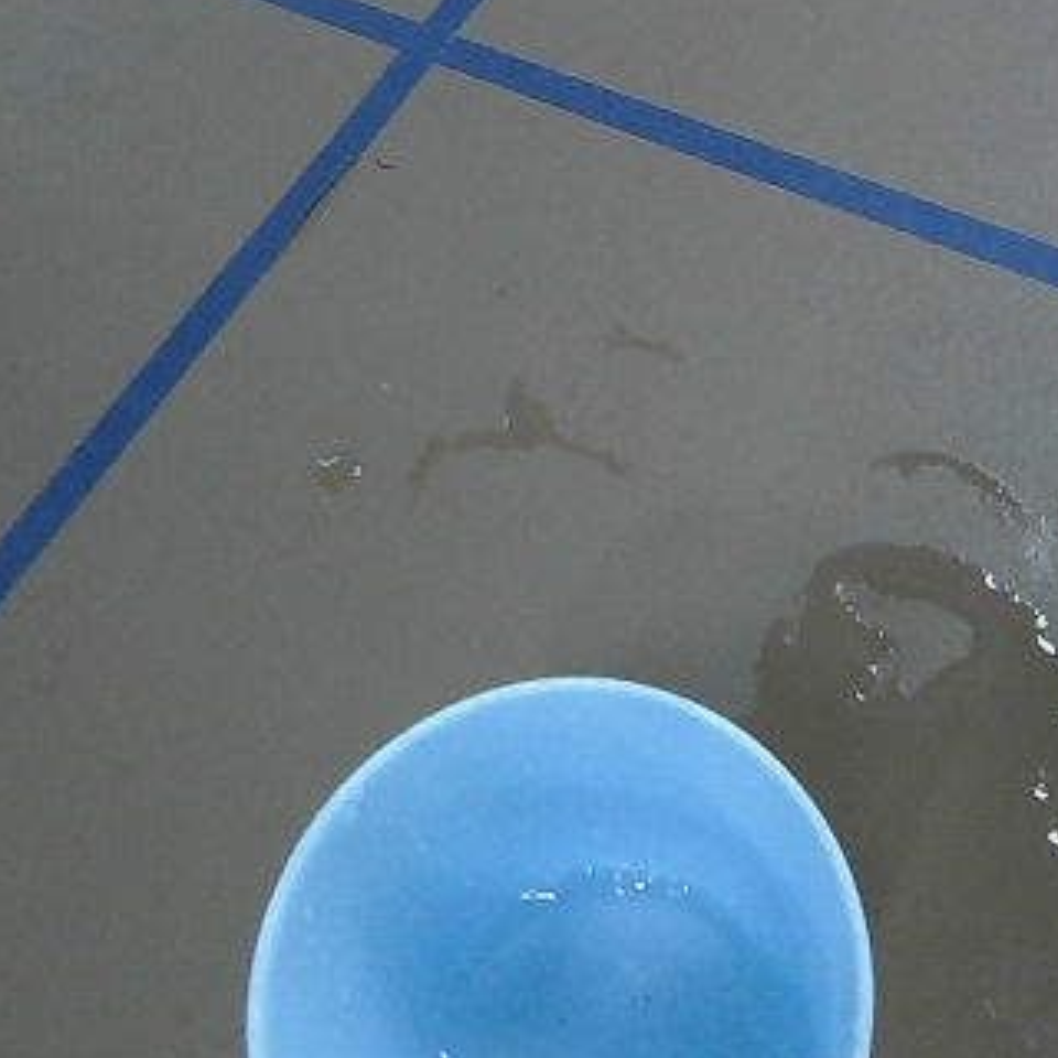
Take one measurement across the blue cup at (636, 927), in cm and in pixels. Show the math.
Real size: about 7.9 cm
Edges: (262, 927), (864, 927)
Size in pixels = 864 - 262 = 602 px
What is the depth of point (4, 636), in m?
0.311
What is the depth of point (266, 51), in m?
0.388
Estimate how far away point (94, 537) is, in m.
0.321
